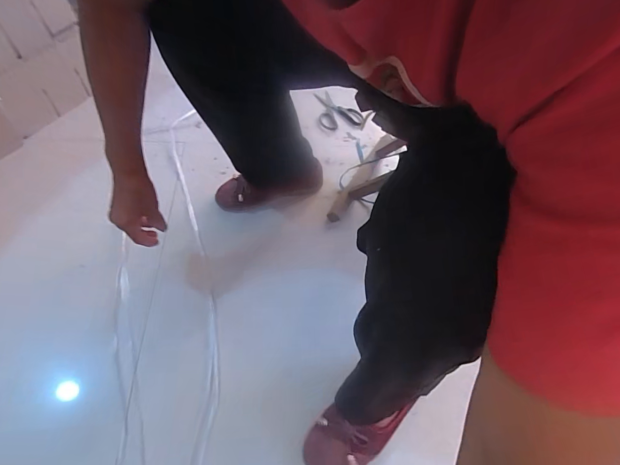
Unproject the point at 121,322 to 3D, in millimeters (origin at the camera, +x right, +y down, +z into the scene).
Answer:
(-309, 148, 589)

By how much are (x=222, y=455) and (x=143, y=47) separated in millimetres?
552

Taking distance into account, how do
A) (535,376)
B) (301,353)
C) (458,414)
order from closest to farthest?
1. (535,376)
2. (458,414)
3. (301,353)

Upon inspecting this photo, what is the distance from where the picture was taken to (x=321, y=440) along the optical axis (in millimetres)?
486

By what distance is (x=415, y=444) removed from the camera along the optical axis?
1.743ft

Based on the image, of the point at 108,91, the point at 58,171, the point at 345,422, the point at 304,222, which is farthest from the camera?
the point at 58,171

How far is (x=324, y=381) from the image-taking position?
1.953 feet

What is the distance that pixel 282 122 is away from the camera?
0.601 meters

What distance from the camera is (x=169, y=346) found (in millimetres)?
589

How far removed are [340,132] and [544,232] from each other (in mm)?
824

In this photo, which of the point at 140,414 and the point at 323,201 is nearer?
the point at 140,414

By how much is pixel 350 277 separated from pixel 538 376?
0.546m

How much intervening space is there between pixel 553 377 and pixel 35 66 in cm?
107.1

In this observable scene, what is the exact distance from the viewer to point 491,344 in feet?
0.604

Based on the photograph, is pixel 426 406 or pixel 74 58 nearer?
pixel 426 406

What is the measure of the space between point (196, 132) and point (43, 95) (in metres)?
0.344

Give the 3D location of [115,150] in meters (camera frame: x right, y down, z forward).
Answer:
(-0.260, -0.110, 0.480)

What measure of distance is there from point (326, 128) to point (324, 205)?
267mm

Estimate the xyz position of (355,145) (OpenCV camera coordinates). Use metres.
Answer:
(0.117, -0.224, 0.896)

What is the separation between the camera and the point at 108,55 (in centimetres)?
41.9

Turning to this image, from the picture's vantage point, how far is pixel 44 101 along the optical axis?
0.837 meters

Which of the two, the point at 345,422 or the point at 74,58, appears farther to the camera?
the point at 74,58

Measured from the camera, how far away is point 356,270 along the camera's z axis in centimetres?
70.8
